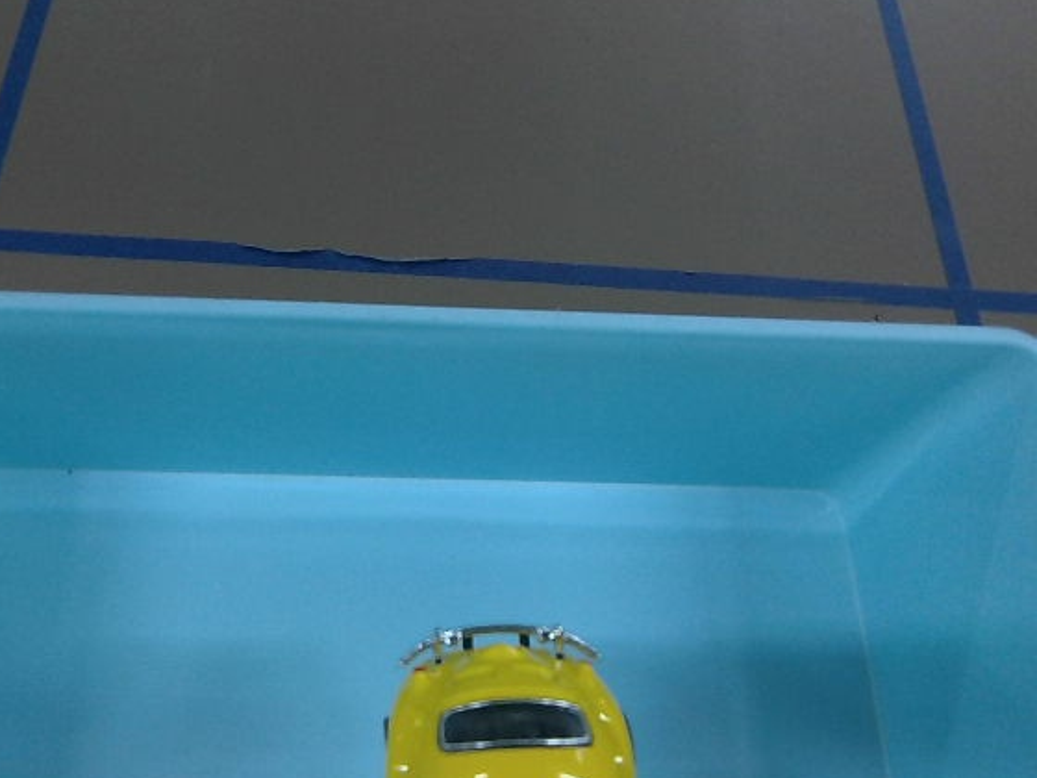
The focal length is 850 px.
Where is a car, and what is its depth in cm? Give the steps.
Pixel: (508, 734)
Endpoints: (387, 743), (632, 743)
Size in the image = 632 - 387 = 245 px
Real size ≈ 4.4 cm
Distance = focal length × real size / size in the image = 850 × 4.4 / 245 = 15.3 cm
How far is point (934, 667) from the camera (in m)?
0.251
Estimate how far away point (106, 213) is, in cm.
33.6
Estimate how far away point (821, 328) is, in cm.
21.6
